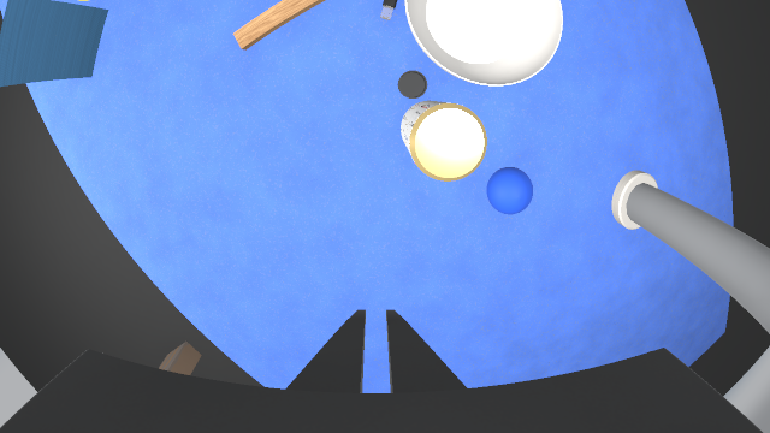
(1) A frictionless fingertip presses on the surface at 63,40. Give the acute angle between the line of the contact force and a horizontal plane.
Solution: 0 deg.
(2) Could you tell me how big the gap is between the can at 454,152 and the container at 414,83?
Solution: 0.6 centimetres.
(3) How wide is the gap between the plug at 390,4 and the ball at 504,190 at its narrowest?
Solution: 21.2 centimetres.
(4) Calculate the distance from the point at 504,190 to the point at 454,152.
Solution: 11.8 centimetres.
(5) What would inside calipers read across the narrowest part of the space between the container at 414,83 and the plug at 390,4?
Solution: 6.4 centimetres.
